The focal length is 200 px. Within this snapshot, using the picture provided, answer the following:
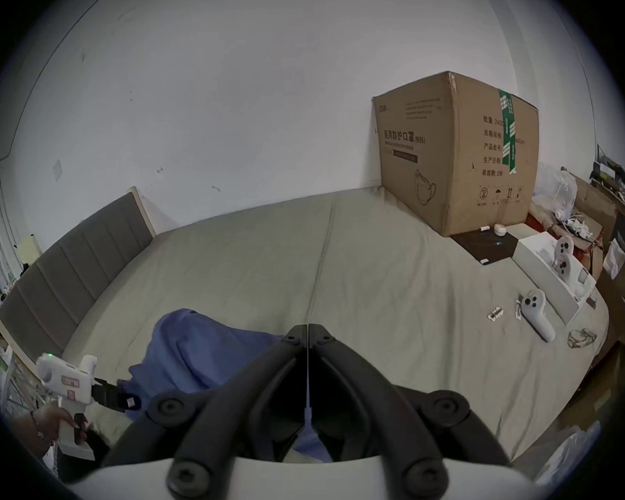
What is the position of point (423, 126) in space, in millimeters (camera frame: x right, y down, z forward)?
(371, -405, 496)

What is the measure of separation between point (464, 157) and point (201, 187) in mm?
1229

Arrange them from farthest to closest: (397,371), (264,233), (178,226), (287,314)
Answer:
(178,226)
(264,233)
(287,314)
(397,371)

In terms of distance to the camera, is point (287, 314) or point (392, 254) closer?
point (287, 314)

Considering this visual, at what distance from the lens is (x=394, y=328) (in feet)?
1.077

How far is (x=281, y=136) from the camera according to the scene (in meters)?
0.885

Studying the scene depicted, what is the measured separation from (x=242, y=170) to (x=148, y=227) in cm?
79.1

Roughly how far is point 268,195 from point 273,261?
598mm

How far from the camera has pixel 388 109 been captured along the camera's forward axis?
2.286ft

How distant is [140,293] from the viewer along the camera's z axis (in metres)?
0.532

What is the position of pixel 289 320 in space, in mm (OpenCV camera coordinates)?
(-47, 145, 385)

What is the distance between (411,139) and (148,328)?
3.497 feet

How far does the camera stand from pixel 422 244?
52.6cm

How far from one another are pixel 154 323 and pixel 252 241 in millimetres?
445

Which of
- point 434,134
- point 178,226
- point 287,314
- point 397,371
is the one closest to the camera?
point 397,371

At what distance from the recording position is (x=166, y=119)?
730 millimetres

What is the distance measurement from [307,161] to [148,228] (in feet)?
3.734

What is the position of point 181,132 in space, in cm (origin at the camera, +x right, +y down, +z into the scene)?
(-71.7, -64.7, 79.4)

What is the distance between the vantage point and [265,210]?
3.210 ft

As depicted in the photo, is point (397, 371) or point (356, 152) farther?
point (356, 152)

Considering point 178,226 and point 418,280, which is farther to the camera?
point 178,226

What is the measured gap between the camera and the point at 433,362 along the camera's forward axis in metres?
0.254

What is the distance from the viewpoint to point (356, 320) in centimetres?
35.9
